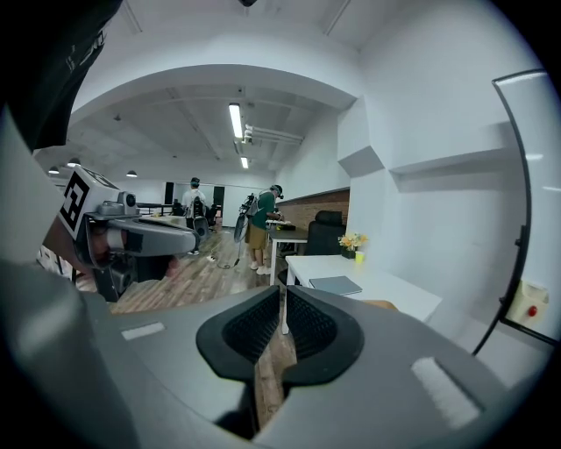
Work out how far the point at 266,137 is from the camera's viewpoint. Measure in m. Digits only.
2.74
Camera-to-point at 272,138 range? Measure in m. Digits only.
2.82
how far away is the point at 218,168 from the camera in this shot
Measure in m. Digits only.
5.17
Tell me the distance from the viewpoint to the point at 202,162. Measure in m. Digits only.
4.99
In the actual world, the point at 209,268 is how far from the point at 272,138? Measure in m. Digits only.
3.04
From the camera, how far is the point at 232,257? Measure in m. Digits only.
2.77
Distance of the point at 232,267 from the lens? Measure in m. Digits only.
2.31
How far apart are the point at 218,168 and the point at 266,137 in real space, point to point? Measure in m. Digits only.
3.38
